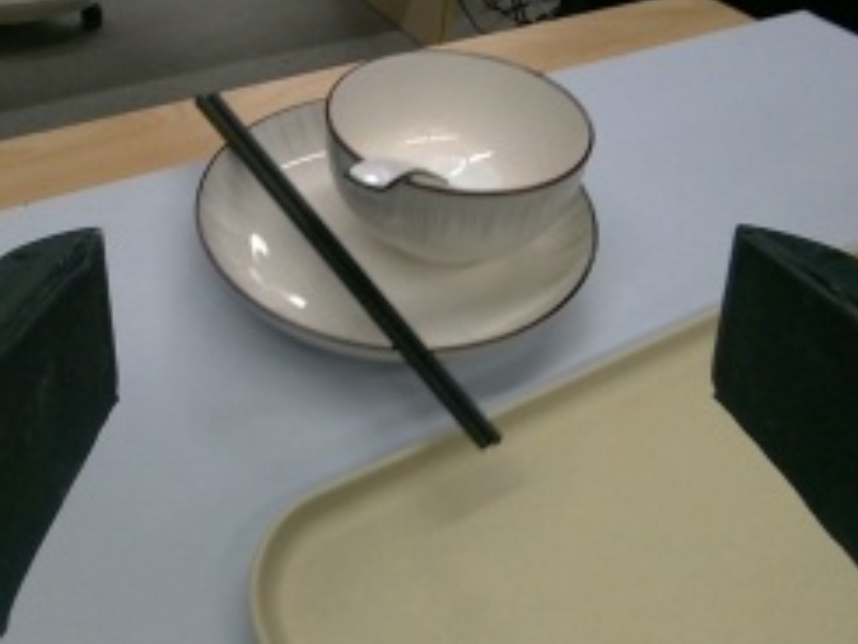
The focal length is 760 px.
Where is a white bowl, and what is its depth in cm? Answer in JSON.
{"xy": [457, 134], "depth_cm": 37.1}
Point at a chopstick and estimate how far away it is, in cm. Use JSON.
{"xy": [358, 285], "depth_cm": 28.7}
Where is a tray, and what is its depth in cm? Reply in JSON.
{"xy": [621, 530], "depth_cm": 25.9}
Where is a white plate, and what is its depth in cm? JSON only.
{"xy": [474, 302], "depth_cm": 33.1}
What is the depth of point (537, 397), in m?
0.286
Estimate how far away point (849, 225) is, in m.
0.397
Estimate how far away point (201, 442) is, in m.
0.282
